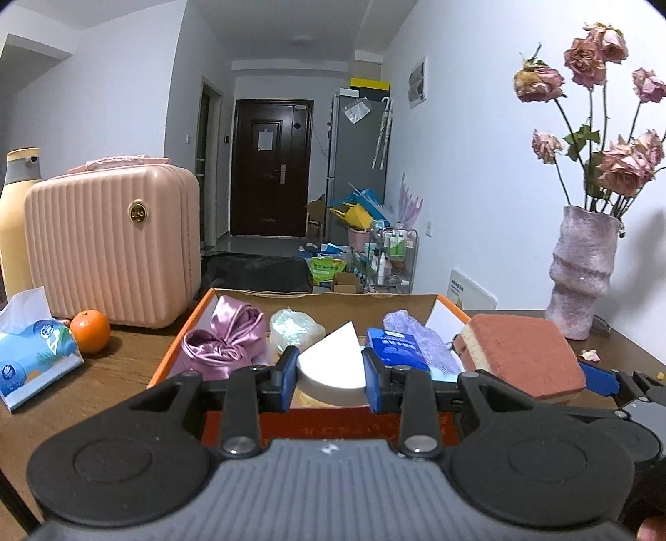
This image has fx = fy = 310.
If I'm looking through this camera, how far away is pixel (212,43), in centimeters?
Somewhere near 264.1cm.
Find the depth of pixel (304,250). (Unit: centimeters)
Somewhere near 325.5cm.
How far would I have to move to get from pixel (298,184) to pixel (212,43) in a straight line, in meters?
Approximately 2.444m.
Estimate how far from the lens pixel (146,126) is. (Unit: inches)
Its depth is about 82.1in.
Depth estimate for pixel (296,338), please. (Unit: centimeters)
Looks like 35.5cm.
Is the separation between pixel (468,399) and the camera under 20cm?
Yes
